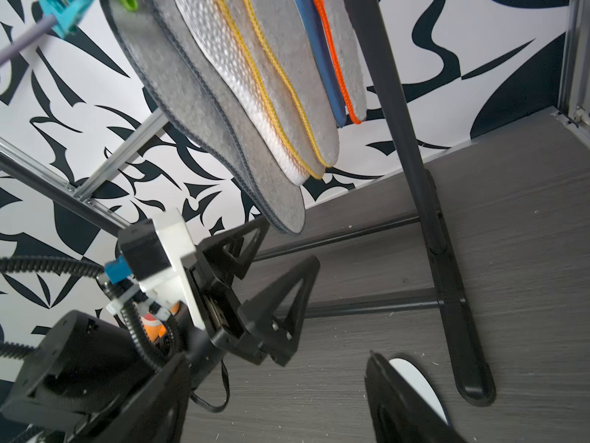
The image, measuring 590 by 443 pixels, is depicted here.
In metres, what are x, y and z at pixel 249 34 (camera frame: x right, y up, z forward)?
(-0.038, 0.140, 0.199)

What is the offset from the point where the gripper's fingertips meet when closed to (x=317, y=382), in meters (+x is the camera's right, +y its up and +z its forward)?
(0.043, -0.212, 0.341)

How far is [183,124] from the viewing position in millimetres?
198

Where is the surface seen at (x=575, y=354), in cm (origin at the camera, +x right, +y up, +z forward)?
(32.0, -14.2, 30.2)

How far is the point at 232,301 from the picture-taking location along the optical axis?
0.746 feet

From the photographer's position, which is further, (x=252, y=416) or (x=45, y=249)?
(x=45, y=249)

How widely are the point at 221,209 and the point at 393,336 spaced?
0.594 m

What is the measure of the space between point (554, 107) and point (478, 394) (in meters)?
0.504

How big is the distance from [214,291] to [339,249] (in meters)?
0.387

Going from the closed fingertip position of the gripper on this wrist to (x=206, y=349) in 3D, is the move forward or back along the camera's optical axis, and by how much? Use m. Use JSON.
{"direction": "forward", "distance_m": 0.115}

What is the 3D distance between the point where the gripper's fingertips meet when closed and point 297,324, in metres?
0.119

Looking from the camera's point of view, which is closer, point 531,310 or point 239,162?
point 239,162

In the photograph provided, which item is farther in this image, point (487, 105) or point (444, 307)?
point (487, 105)

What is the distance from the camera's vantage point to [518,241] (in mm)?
395

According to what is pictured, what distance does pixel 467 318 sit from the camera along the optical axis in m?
0.342

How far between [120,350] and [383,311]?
0.389m

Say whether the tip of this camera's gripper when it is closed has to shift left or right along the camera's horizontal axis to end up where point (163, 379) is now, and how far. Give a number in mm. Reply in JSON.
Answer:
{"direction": "left", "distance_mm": 35}

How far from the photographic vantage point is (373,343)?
42.1 cm

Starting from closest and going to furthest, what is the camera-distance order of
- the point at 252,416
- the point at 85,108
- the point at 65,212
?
1. the point at 252,416
2. the point at 85,108
3. the point at 65,212

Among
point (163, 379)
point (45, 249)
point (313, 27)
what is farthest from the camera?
point (45, 249)

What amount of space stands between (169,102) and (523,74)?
0.608 metres

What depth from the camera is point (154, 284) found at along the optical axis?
174 millimetres

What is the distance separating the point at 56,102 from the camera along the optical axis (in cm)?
55.7

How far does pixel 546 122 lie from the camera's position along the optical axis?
1.565 ft

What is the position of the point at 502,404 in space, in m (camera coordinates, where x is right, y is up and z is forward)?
(0.247, -0.204, 0.309)

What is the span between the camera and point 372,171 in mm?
645

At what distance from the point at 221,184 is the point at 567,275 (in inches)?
27.88
